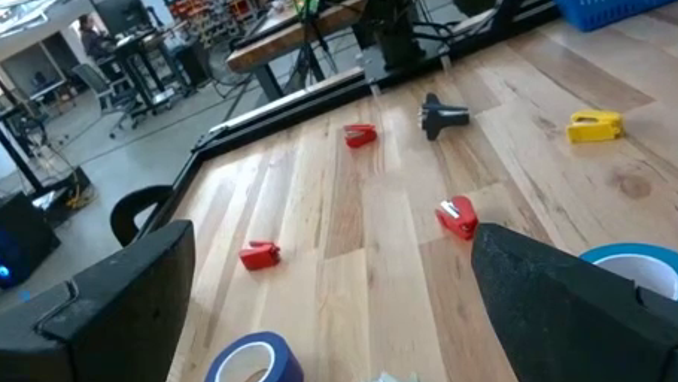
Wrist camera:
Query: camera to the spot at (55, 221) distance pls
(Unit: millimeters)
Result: 4021
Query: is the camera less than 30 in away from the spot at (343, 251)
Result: Yep
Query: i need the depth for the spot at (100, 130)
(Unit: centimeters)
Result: 527
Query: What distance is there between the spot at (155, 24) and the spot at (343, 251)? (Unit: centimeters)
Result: 522
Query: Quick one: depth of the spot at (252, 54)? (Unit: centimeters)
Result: 179
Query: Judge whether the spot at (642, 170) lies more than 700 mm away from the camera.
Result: Nope
